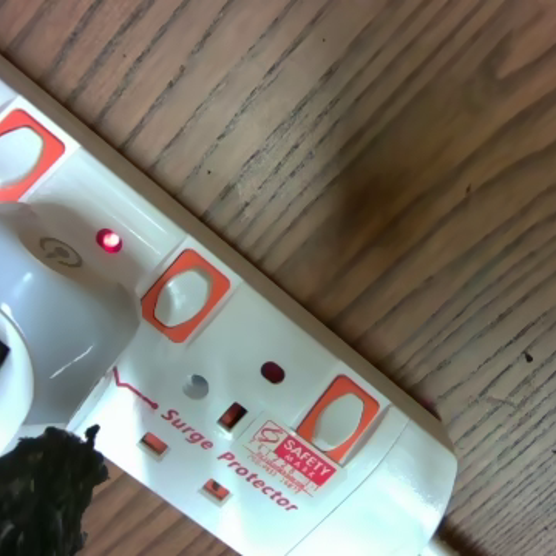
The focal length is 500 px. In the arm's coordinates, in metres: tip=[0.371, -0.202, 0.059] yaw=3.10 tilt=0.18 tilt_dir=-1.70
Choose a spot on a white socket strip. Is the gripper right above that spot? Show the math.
White socket strip: pixel (258, 425)
Where the gripper would land: (333, 358)
Error right in the picture ≈ -0.020 m
Error up in the picture ≈ -0.018 m
Picture right, in the arm's axes = (cos(yaw), sin(yaw)) = (cos(3.10), sin(3.10)) = (-0.999, 0.042)
Picture up, in the arm's axes = (-sin(yaw), cos(yaw)) = (-0.042, -0.999)
Move = error right * picture right + error up * picture up = -0.020 * (-0.999, 0.042) + (-0.018) * (-0.042, -0.999) = (0.021, 0.017) m
Target = tip + move = (0.371, -0.202) + (0.021, 0.017) = (0.392, -0.185) m
Length of the move = sqrt(0.021^2 + 0.017^2) = 0.027 m
Lined up (within 0.02 m)? 0.027 >= 0.02, so no
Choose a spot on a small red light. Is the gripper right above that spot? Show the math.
Small red light: pixel (108, 238)
Where the gripper would land: (333, 358)
Error right in the picture ≈ -0.057 m
Error up in the picture ≈ 0.035 m
Picture right, in the arm's axes = (cos(yaw), sin(yaw)) = (cos(3.10), sin(3.10)) = (-0.999, 0.042)
Picture up, in the arm's axes = (-sin(yaw), cos(yaw)) = (-0.042, -0.999)
Move = error right * picture right + error up * picture up = -0.057 * (-0.999, 0.042) + 0.035 * (-0.042, -0.999) = (0.055, -0.037) m
Target = tip + move = (0.371, -0.202) + (0.055, -0.037) = (0.426, -0.239) m
Length of the move = sqrt(0.055^2 + (-0.037)^2) = 0.066 m
Lined up (within 0.02 m)? 0.066 >= 0.02, so no
